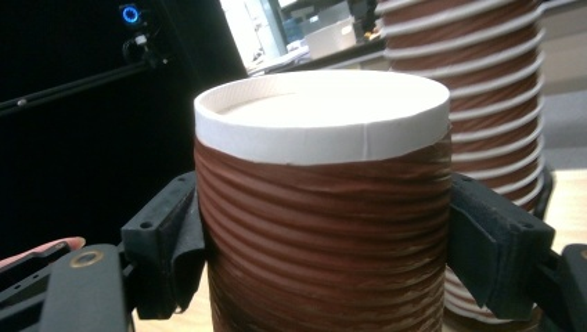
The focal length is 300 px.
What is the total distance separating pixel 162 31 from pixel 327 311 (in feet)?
5.304

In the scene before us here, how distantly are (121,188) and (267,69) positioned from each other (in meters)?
0.959

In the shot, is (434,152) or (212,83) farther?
(212,83)

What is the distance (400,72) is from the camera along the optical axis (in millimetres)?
187

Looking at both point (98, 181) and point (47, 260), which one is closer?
point (47, 260)

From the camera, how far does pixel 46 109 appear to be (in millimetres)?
1157

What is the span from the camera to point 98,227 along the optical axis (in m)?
1.313

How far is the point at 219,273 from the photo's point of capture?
0.243ft

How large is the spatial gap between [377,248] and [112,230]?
1554 mm

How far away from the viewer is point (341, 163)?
0.185 feet

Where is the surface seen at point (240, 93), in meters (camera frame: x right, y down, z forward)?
(-0.017, -0.023, 0.095)

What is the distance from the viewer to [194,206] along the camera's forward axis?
8.2 cm

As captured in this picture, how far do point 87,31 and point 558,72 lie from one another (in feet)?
6.290

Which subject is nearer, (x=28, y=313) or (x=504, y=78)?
(x=28, y=313)

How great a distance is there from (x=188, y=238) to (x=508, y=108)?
182 mm

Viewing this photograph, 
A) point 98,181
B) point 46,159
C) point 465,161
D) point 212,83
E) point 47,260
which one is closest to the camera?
point 465,161

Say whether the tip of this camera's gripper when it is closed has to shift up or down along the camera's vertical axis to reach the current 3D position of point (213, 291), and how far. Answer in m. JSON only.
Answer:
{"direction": "down", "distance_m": 0.027}

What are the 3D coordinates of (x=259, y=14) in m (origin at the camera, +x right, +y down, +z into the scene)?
(-0.503, -2.279, 4.505)

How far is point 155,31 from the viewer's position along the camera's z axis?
1.376 meters

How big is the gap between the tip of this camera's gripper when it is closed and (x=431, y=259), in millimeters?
49

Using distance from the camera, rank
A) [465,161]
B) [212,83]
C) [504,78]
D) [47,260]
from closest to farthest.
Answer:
[504,78], [465,161], [47,260], [212,83]

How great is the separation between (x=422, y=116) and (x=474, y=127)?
0.459ft

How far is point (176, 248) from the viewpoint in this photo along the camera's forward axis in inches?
2.74

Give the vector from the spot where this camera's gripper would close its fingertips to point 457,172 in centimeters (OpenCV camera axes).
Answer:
(9.6, -0.3, 7.9)

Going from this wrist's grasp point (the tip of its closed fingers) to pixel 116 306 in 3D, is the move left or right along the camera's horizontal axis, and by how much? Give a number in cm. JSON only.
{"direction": "left", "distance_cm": 3.8}

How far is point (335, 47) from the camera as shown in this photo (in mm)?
1560

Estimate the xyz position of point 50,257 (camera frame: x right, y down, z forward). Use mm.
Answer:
(-174, 66, 214)
